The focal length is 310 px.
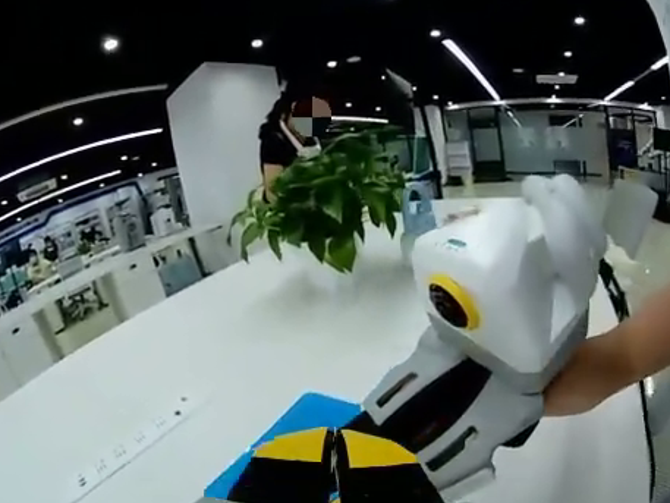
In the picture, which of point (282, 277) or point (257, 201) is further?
point (282, 277)

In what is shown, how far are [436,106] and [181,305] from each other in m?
5.695

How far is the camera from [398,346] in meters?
0.457

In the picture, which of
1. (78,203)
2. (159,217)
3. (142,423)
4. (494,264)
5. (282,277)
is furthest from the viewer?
(78,203)

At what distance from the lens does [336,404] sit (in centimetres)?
30.1

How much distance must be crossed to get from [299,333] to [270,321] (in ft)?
0.320

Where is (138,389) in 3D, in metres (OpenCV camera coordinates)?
(-0.364, 0.245, 0.443)

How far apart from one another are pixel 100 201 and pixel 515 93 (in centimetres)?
732.7

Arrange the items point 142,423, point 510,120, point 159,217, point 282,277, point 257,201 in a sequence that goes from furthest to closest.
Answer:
point 510,120 > point 159,217 > point 282,277 > point 257,201 > point 142,423

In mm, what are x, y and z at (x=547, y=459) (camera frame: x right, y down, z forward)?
(212, 200, 198)

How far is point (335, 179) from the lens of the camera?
59.4cm

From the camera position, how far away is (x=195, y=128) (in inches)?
111.89

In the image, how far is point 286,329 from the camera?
57.9 centimetres

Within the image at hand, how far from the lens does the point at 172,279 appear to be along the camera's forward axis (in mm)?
3113

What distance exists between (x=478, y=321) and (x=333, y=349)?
15.95 inches

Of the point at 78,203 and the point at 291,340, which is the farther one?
the point at 78,203

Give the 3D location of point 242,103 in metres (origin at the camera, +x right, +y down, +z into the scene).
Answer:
(-0.961, -1.569, 2.881)

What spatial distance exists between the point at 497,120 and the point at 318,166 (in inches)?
218.06

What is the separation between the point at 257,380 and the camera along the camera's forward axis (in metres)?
0.437

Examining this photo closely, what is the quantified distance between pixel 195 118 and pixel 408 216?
9.749 feet

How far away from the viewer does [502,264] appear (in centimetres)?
9.6

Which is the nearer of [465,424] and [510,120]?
[465,424]

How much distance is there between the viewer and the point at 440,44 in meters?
3.482
